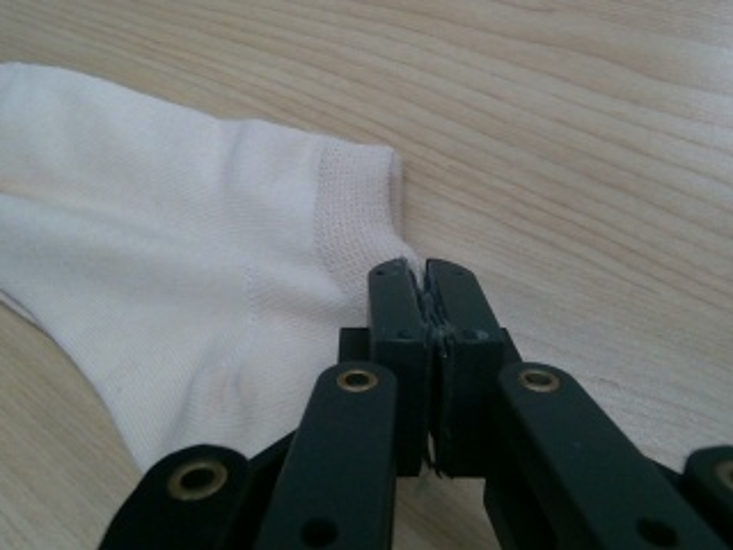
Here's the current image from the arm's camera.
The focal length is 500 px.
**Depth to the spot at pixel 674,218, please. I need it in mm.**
Looks like 122 mm.

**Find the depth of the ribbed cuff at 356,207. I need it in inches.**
That's 4.3 in.

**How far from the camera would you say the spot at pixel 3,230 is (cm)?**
I'd say 13.7 cm.

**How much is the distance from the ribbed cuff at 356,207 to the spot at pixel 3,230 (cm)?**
That's roughly 10.0 cm.

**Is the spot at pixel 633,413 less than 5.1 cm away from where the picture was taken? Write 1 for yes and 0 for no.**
0

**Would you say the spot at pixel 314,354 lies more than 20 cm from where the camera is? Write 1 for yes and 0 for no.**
0

